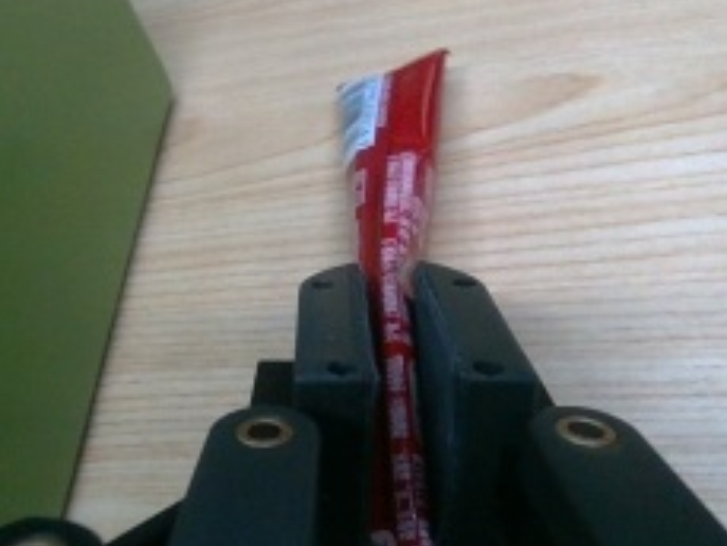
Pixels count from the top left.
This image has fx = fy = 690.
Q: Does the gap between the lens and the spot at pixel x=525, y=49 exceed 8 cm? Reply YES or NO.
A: YES
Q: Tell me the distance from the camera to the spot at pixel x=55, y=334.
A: 11.7 cm
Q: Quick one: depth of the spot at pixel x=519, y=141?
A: 14.9 cm
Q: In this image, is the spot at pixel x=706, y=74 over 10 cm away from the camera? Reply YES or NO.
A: YES
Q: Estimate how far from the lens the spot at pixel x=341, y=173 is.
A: 15.3 cm
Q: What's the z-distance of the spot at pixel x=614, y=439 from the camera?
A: 7.0 cm
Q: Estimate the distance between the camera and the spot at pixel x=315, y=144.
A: 16.0 cm
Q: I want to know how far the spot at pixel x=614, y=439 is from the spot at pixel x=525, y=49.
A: 11.7 cm
